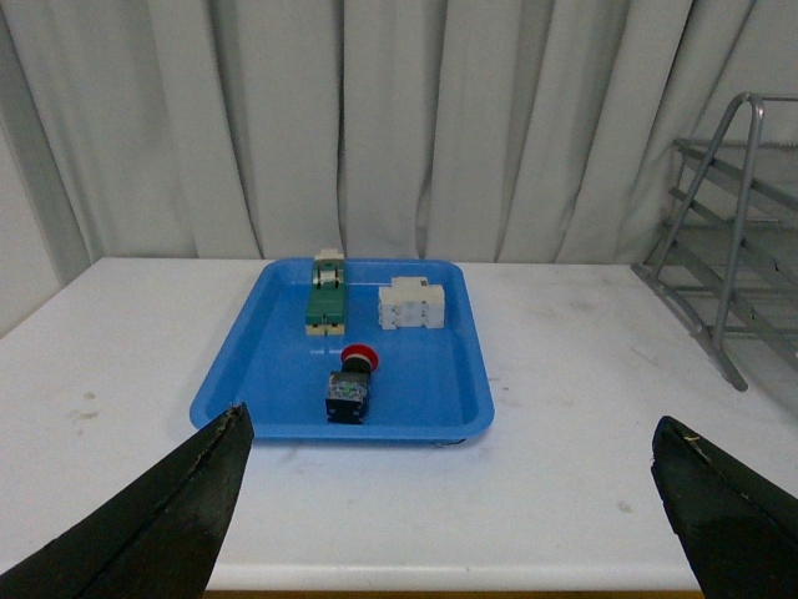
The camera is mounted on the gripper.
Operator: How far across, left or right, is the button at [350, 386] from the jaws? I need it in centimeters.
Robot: 5.2 centimeters to the left
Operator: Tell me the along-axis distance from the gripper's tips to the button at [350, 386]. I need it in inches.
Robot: 11.3 inches
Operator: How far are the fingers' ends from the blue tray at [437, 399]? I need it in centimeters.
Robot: 40.3 centimeters
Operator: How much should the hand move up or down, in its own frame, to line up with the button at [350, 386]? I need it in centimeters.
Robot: 22.6 centimeters down
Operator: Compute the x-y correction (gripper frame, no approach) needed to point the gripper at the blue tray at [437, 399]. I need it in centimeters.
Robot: 3.0 centimeters to the right and 26.0 centimeters down
